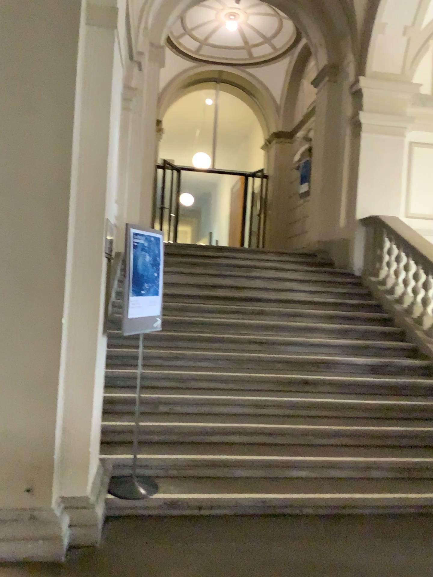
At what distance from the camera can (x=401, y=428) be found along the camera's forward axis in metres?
4.20

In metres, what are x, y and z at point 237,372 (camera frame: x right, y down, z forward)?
(0.21, 0.88, 4.68)

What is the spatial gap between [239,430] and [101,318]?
1.63 metres

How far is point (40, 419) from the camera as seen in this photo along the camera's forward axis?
2.71m

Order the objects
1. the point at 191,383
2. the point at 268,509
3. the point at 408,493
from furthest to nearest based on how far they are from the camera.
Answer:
the point at 191,383 → the point at 408,493 → the point at 268,509

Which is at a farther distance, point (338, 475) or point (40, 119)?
point (338, 475)

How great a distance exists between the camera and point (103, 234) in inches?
119

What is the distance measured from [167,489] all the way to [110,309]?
4.34 feet

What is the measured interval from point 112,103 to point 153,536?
270 centimetres

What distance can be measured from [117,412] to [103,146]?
2.15 m

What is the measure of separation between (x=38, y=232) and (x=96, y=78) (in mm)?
1015

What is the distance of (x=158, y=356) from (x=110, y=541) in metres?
2.02

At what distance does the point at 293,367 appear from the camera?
4883 millimetres

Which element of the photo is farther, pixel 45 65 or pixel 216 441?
pixel 216 441

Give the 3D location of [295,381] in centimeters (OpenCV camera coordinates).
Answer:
(78, 96, 468)

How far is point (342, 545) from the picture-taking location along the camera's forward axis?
2.96 meters

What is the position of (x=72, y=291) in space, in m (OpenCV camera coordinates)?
(-0.86, 0.05, 2.88)

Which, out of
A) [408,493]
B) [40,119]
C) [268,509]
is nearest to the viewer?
[40,119]

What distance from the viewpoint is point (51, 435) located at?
8.95 feet

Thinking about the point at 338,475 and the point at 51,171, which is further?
the point at 338,475

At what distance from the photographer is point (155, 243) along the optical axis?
3.44 meters

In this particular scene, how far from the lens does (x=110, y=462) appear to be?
355 cm

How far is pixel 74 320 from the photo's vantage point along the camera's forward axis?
2883 mm
